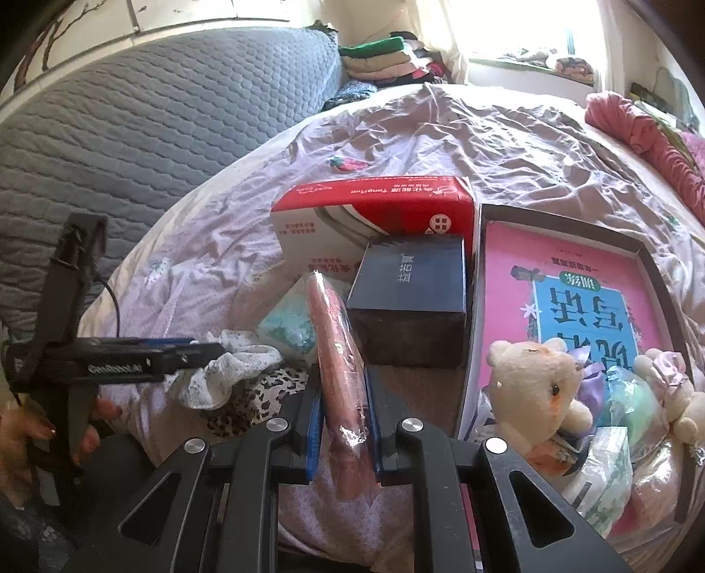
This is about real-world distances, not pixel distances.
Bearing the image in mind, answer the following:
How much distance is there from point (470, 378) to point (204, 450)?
13.8 centimetres

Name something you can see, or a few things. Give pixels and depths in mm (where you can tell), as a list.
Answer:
- flat pink packet (336, 352): 99 mm
- dark box (411, 288): 163 mm
- shallow box (479, 309)
- teddy bear (535, 384): 99 mm
- grey quilted headboard (154, 123): 447 mm

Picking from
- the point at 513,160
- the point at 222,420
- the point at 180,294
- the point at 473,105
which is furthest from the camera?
the point at 473,105

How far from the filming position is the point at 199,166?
0.60 metres

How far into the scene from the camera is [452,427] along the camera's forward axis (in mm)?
150

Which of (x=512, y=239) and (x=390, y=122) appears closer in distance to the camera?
(x=512, y=239)

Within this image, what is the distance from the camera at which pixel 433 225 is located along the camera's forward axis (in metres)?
0.19

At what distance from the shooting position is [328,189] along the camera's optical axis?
0.776ft

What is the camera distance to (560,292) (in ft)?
0.62

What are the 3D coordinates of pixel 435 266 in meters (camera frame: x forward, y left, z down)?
(0.169, -0.057, -0.023)

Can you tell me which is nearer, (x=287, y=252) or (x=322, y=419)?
(x=322, y=419)

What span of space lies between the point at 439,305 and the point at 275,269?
0.20 m

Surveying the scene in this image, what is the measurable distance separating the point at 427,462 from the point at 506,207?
10.45 inches

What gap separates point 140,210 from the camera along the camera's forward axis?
18.35 inches

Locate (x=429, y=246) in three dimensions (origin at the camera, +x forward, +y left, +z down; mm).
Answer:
(185, -58, -39)

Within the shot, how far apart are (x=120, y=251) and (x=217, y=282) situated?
0.37 metres

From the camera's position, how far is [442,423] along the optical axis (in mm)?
155

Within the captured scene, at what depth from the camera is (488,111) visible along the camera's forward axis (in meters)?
0.57
